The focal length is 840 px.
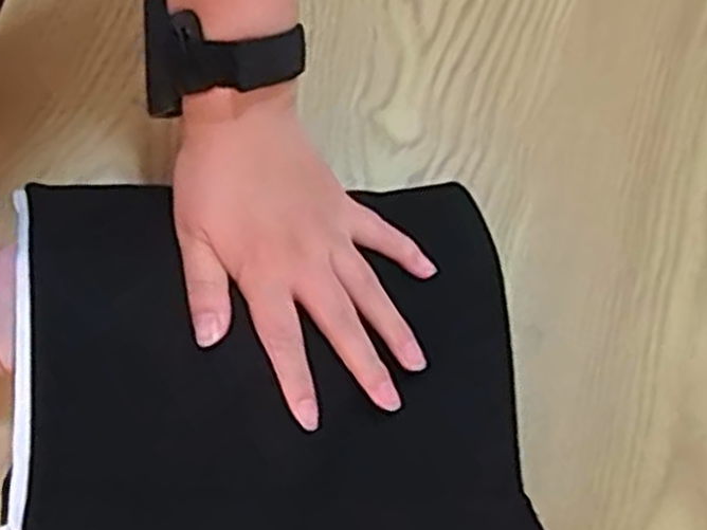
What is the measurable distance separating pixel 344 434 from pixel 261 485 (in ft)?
0.152

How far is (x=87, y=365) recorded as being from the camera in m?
0.375

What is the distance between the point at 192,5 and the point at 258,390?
0.178m

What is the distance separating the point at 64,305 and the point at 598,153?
0.345 m

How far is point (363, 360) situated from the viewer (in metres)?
0.407

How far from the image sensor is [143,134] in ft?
1.683

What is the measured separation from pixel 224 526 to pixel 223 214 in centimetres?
14.9

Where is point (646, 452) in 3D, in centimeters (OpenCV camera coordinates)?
(16.0, 10.6, 49.5)

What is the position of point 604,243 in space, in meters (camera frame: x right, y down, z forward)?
(0.147, -0.011, 0.536)

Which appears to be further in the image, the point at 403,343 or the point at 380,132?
the point at 380,132

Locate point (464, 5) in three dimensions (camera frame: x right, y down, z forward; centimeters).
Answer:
(6.7, -16.5, 56.8)

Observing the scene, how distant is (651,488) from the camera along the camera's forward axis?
491mm

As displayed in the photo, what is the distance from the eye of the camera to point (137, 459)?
0.385 m

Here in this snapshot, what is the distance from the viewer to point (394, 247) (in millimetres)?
436

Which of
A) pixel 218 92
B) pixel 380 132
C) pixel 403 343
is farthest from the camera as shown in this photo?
pixel 380 132

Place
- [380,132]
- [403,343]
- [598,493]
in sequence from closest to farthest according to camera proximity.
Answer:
1. [403,343]
2. [598,493]
3. [380,132]

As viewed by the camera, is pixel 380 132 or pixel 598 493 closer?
pixel 598 493

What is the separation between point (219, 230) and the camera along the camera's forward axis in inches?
15.41

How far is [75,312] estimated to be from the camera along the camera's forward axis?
0.379 meters

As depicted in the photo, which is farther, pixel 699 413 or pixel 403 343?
pixel 699 413

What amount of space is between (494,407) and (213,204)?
6.61 inches

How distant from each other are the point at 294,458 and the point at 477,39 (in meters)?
0.306

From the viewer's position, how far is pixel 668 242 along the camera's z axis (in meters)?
0.543
